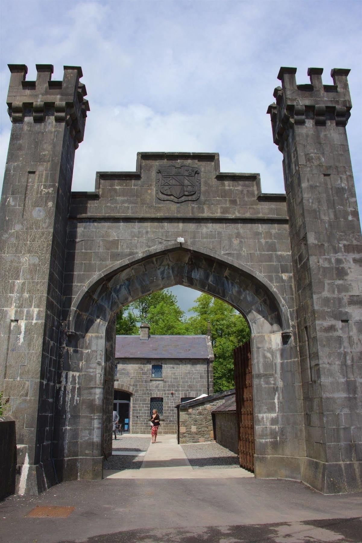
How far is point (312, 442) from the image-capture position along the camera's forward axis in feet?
24.9

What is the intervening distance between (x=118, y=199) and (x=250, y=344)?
4.24 meters

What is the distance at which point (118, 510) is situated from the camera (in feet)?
18.4

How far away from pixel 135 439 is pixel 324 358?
15544 millimetres

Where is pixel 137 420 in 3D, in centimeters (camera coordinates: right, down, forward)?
(-253, 864, 2506)

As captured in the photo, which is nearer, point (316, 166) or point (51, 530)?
point (51, 530)

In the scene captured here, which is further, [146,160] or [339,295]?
[146,160]

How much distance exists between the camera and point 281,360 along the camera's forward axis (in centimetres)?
855

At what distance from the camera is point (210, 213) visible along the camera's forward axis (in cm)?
934

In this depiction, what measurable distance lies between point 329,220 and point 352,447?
407 centimetres

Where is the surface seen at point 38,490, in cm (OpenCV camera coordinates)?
(-216, 331, 653)

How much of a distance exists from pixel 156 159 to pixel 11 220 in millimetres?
3447

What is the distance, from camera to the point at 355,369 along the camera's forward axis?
7398mm

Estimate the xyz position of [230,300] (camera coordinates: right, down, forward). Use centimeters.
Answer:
(107, 62, 934)

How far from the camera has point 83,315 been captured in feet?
29.0

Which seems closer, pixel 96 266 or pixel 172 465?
pixel 96 266

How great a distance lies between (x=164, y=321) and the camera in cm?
3769

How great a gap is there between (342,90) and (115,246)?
5.94 metres

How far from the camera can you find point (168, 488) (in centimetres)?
722

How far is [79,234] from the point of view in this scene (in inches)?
358

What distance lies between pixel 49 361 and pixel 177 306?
3387cm

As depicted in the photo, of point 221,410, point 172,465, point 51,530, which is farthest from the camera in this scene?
point 221,410

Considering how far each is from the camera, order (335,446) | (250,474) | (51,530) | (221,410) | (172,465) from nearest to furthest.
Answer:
(51,530)
(335,446)
(250,474)
(172,465)
(221,410)
